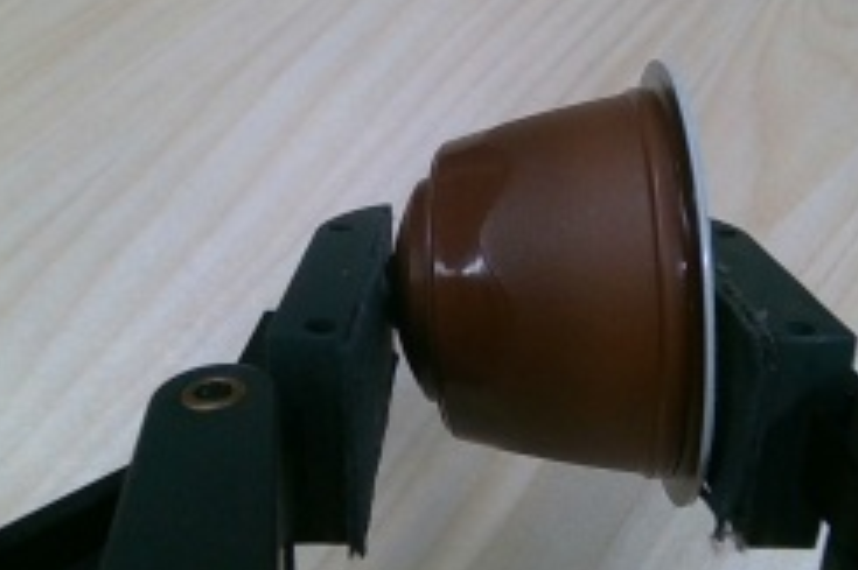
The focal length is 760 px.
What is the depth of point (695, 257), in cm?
8.2
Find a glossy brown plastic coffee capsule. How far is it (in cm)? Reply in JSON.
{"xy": [558, 285], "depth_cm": 8.4}
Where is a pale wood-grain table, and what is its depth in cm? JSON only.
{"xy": [71, 26], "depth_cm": 21.1}
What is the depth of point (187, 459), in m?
0.062
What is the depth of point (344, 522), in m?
0.078
